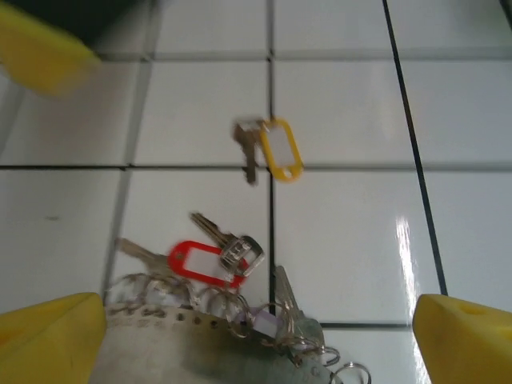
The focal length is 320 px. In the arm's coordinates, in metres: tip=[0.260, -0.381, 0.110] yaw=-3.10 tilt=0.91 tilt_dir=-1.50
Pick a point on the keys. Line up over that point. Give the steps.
Keys: at (210, 261)
Where the gripper would land: (264, 325)
Error right in the image: about -0.033 m
Error up in the image: about 0.037 m
Image right, in the arm's axes = (cos(yaw), sin(yaw)) = (cos(-3.10), sin(-3.10)) = (-0.999, -0.042)
Image up, in the arm's axes = (-sin(yaw), cos(yaw)) = (0.042, -0.999)
Move = error right * image right + error up * image up = -0.033 * (-0.999, -0.042) + 0.037 * (0.042, -0.999) = (0.035, -0.036) m
Goal = tip + move = (0.260, -0.381) + (0.035, -0.036) = (0.295, -0.417) m
Distance to move = sqrt(0.035^2 + (-0.036)^2) = 0.050 m
Already lined up (within 0.02 m)? 0.050 >= 0.02, so no
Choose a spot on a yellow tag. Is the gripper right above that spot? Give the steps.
Yellow tag: at (276, 151)
Where the gripper would land: (264, 325)
Error right in the image: about 0.010 m
Error up in the image: about 0.113 m
Image right, in the arm's axes = (cos(yaw), sin(yaw)) = (cos(-3.10), sin(-3.10)) = (-0.999, -0.042)
Image up, in the arm's axes = (-sin(yaw), cos(yaw)) = (0.042, -0.999)
Move = error right * image right + error up * image up = 0.010 * (-0.999, -0.042) + 0.113 * (0.042, -0.999) = (-0.005, -0.113) m
Goal = tip + move = (0.260, -0.381) + (-0.005, -0.113) = (0.255, -0.494) m
Distance to move = sqrt((-0.005)^2 + (-0.113)^2) = 0.113 m
Lined up (within 0.02 m)? 0.113 >= 0.02, so no
